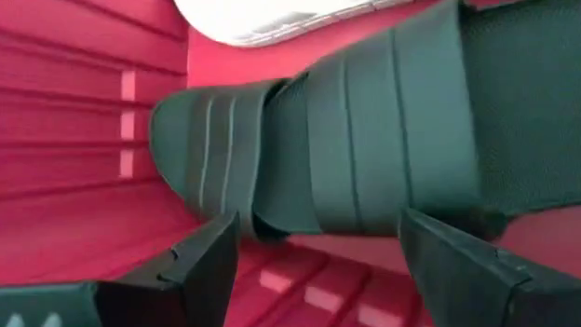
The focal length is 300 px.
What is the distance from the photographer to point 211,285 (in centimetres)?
7.5

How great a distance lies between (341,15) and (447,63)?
118 mm

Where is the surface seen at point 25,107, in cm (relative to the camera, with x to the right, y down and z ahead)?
(-16.0, -3.4, 18.2)

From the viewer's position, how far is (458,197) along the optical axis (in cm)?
11.3

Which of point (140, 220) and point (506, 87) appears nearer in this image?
point (506, 87)

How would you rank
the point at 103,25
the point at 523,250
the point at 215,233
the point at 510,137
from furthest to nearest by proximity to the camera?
the point at 103,25, the point at 523,250, the point at 510,137, the point at 215,233

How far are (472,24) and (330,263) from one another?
14.7cm

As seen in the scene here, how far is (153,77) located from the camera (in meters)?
0.257

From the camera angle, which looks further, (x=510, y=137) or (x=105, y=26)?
(x=105, y=26)

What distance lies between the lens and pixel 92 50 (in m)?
0.212

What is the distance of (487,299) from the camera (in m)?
0.063

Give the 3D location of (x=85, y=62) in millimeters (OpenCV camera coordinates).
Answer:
(-142, -69, 208)

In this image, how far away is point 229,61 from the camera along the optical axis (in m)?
0.270

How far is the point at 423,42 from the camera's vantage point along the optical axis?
4.67 inches

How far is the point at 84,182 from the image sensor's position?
213 millimetres

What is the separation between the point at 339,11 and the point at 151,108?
0.557 ft

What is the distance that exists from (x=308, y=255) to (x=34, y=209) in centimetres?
17.5

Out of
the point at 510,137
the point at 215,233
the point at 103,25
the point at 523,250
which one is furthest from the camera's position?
the point at 103,25

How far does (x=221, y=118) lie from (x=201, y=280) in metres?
0.146

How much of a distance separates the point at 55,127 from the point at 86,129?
0.019 m

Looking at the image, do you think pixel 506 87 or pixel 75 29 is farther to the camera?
pixel 75 29

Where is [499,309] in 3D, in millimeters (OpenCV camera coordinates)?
(42, 30, 60)

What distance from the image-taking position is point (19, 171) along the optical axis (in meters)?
0.182
